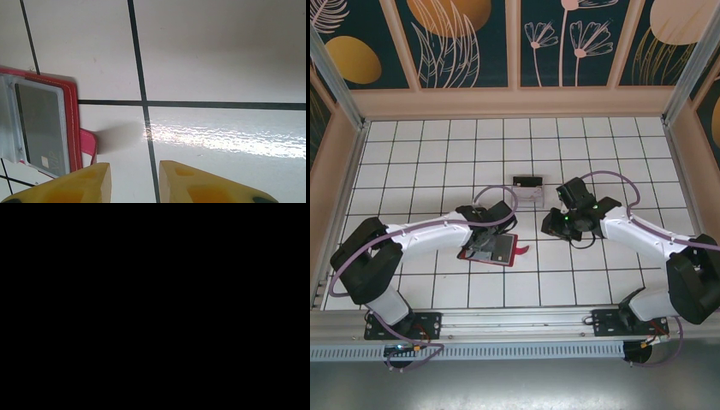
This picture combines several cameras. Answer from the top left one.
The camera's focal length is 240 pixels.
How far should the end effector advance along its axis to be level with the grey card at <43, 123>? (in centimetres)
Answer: 10.8 centimeters along the approach axis.
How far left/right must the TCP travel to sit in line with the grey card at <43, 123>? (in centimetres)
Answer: 7.9 centimeters left.
